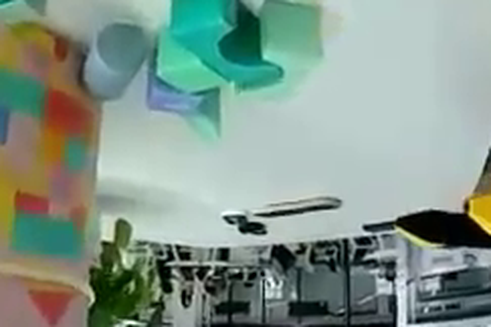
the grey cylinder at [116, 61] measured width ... 3.0 centimeters
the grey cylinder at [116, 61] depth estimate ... 22.1 centimeters
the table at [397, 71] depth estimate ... 27.4 centimeters
